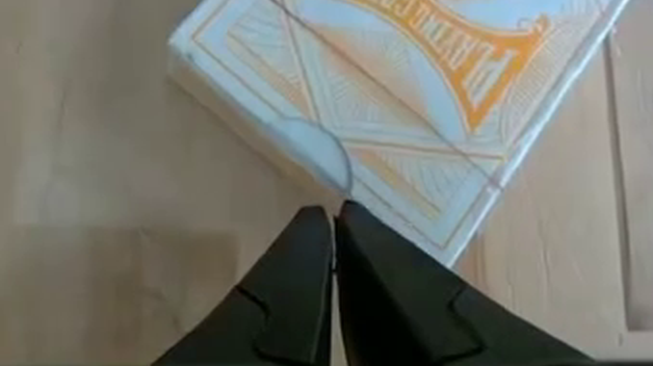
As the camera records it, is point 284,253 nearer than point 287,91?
Yes

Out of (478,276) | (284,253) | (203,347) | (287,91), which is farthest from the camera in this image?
(478,276)

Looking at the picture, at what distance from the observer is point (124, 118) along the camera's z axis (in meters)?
0.13

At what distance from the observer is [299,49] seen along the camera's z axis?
0.12m

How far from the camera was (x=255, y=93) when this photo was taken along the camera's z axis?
4.52 inches

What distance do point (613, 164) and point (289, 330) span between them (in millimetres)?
122

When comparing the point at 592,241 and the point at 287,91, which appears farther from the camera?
the point at 592,241

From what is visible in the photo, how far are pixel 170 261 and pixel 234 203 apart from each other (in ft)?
0.06

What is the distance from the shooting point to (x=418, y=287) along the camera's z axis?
2.99 inches

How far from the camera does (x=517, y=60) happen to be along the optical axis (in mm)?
128

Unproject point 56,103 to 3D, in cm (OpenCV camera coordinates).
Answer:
(-5.6, -1.6, 12.5)

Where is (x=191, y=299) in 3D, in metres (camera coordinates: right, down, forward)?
(-0.028, 0.024, 0.130)

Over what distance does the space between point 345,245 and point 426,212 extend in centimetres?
3.3

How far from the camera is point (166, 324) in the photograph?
0.421ft

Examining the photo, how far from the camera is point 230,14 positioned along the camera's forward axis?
11.8 centimetres

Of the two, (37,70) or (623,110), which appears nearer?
(37,70)

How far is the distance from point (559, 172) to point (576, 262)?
2.2 centimetres

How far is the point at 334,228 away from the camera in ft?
0.33

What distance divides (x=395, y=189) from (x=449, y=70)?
2.6 cm

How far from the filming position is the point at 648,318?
0.16 m

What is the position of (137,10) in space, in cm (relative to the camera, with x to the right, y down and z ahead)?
(-4.1, -3.7, 13.1)

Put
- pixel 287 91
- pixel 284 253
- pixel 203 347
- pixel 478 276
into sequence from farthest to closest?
pixel 478 276
pixel 287 91
pixel 284 253
pixel 203 347
